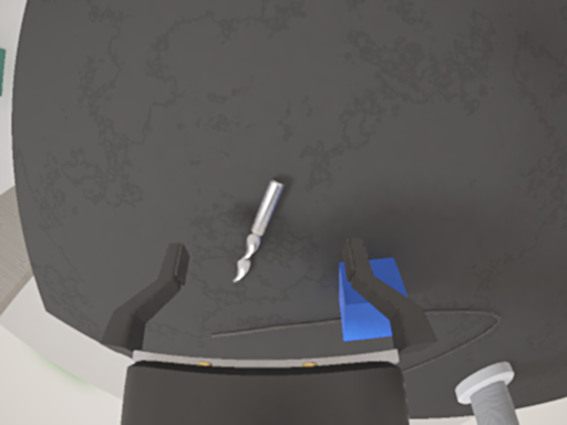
The image puts the surface at column 349, row 79 at a depth of 12.3 cm.
From where the picture was taken, the block seen at column 360, row 310 is about 15.0 cm away.
The image puts the surface at column 317, row 97 at a depth of 12.9 cm.
The surface at column 354, row 71 is at a depth of 12.1 cm.
The depth of the surface at column 266, row 152 is 14.6 cm.
Measured from the camera, the surface at column 404, row 190 is 15.1 cm away.
